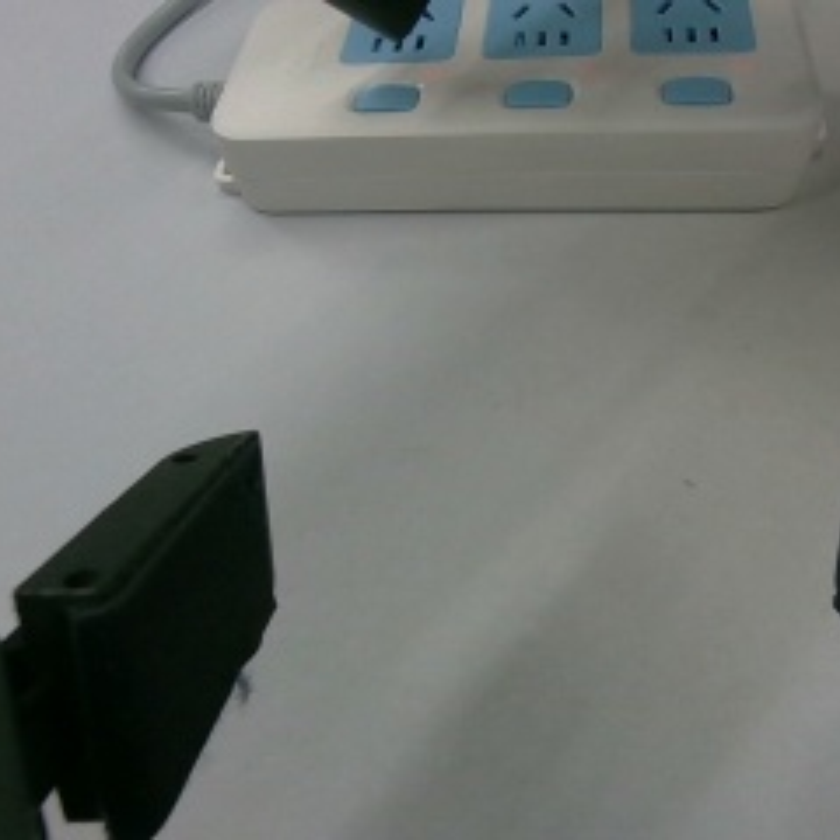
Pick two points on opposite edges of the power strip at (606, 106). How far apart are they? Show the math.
Real span ≈ 16.4 cm
Edges: (218, 106), (820, 106)
Span in the image = 820 − 218 = 602 px
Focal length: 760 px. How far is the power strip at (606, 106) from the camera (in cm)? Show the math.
Distance from the camera = focal length × real span / span in the image = 760 × 16.4 / 602 = 20.7 cm
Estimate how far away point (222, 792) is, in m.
0.142
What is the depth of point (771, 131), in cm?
19.1
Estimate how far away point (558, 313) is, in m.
0.199
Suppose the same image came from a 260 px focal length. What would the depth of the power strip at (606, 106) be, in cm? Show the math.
Distance from the camera = focal length × real span / span in the image = 260 × 16.4 / 602 = 7.1 cm
